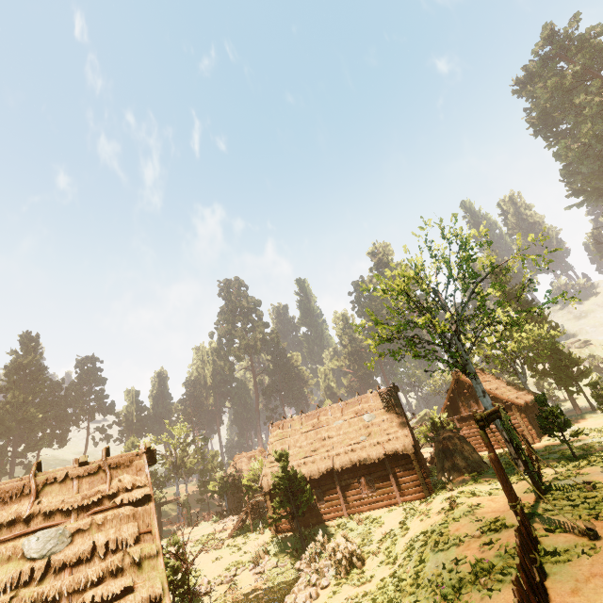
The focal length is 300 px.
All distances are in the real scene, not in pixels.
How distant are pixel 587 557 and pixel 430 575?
209 inches

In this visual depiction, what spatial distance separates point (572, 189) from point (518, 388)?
57.6 m

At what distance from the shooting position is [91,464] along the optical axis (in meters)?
10.9

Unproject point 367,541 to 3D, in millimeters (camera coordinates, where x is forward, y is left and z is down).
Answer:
(17734, -3907, 14104)

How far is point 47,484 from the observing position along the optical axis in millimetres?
10039

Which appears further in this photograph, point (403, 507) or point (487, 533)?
point (403, 507)

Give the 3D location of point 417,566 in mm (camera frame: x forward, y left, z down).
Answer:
(11680, -4508, 10274)

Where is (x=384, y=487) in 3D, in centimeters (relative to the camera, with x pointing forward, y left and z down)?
(2152, -595, 1328)

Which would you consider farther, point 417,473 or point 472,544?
point 417,473

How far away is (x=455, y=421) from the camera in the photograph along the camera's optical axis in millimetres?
32625

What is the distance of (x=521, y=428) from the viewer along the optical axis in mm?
28406

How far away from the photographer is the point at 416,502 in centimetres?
1984

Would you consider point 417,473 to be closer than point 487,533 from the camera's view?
No

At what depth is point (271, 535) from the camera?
2262cm

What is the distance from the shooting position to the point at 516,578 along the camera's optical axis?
607cm

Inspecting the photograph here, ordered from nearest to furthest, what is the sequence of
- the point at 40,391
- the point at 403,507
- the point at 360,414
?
the point at 403,507 < the point at 360,414 < the point at 40,391

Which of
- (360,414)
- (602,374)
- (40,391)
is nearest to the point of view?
(360,414)

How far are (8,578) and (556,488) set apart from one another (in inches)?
729

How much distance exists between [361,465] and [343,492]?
2.31 m

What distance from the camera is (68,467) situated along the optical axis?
10.7m

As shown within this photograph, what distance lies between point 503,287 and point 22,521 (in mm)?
27455

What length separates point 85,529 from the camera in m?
8.85

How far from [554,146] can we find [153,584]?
314 feet
